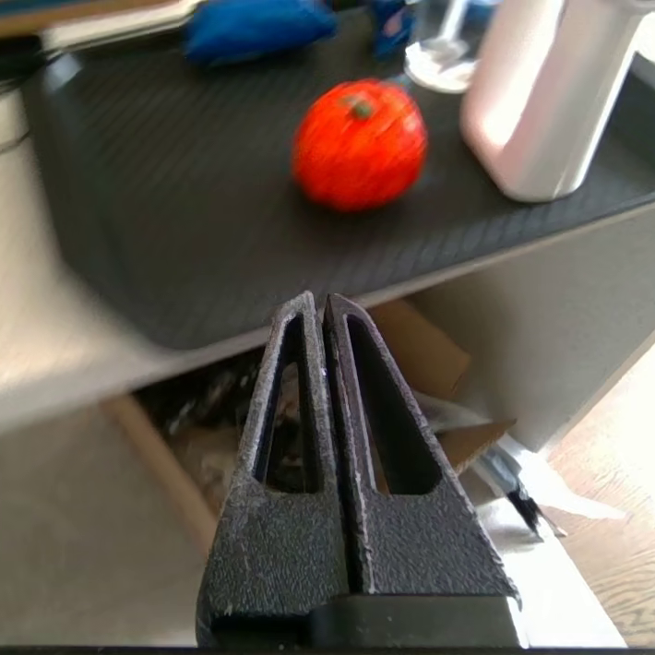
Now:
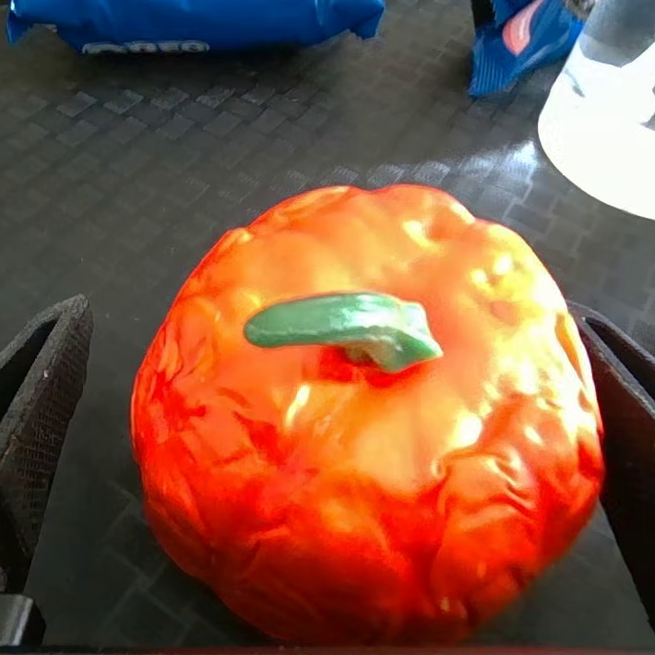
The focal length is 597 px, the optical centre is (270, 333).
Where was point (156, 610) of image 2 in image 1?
[308, 222]
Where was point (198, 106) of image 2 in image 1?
[263, 81]
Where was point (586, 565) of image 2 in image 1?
[435, 195]
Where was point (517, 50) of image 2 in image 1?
[391, 34]
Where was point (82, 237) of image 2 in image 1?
[240, 134]
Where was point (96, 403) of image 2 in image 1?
[268, 179]
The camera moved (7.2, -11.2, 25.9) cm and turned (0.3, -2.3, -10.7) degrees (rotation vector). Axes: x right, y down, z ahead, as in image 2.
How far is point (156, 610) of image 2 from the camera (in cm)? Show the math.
Match in image 1: (308, 222)
Lens distortion: small
Without the rotation = (308, 222) rotated by (-0.3, 2.3, 10.7) degrees = (352, 236)
Disparity in y = 236 - 610 = -374 px
Pixels from centre = 236 - 333 = -97 px
Depth = (focal length * move down - pixels from centre * move ahead) / disparity = (597 * (-11.2) - (-97) * 25.9) / (-374) = (-6686.4 - (-2512.3)) / (-374) = -4174.1 / (-374) = 11.2 cm
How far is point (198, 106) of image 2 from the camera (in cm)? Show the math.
Match in image 1: (263, 81)
Lens distortion: small
Without the rotation = (263, 81) rotated by (-0.3, 2.3, 10.7) degrees = (333, 89)
Disparity in x = 333 - 198 = 135 px
Pixels from centre = 333 - 270 = 63 px
Depth = (focal length * move right - pixels from centre * move ahead) / disparity = (597 * 7.2 - 63 * 25.9) / 135 = (4298.4 - 1631.7) / 135 = 2666.7 / 135 = 19.8 cm
